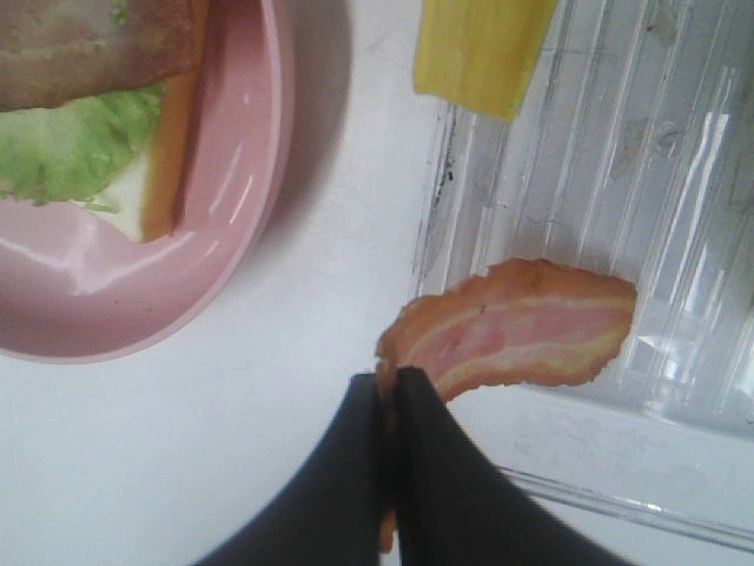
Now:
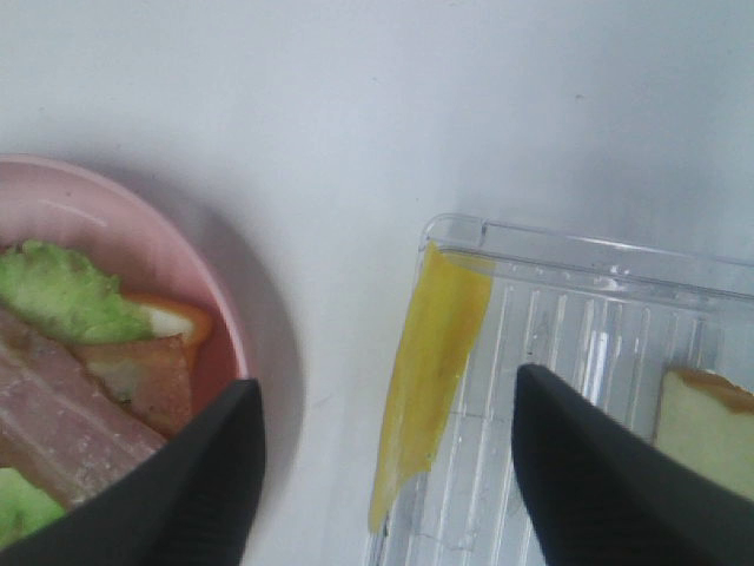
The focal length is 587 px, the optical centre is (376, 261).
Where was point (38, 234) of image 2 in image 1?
out of view
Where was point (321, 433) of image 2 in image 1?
[374, 86]
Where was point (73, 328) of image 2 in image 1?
out of view
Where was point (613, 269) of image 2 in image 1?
out of view
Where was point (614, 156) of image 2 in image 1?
out of view
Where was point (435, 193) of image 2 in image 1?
out of view
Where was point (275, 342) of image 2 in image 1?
out of view
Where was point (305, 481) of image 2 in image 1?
[358, 146]
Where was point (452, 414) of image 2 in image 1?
[545, 51]
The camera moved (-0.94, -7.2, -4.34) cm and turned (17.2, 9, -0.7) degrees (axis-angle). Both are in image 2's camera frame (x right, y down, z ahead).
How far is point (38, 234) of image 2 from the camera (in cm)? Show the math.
Match in image 1: out of view, so can't triangulate
Depth by eye ≈ 25.8 cm
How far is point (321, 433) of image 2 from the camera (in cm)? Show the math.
Match in image 1: (374, 86)
Lens distortion: small
Corrected for the turn = (374, 86) rotated by (-17.2, -9, 0.7) degrees = (283, 266)
Shift in y = 266 - 433 = -167 px
Pixels from centre = 266 - 261 = 5 px
Depth = (focal length × move down - pixels from centre × move ahead) / shift = (587 × (-7.2) - 5 × (-4.34)) / (-167) = (-4226.4 - (-21.7)) / (-167) = -4204.7 / (-167) = 25.2 cm
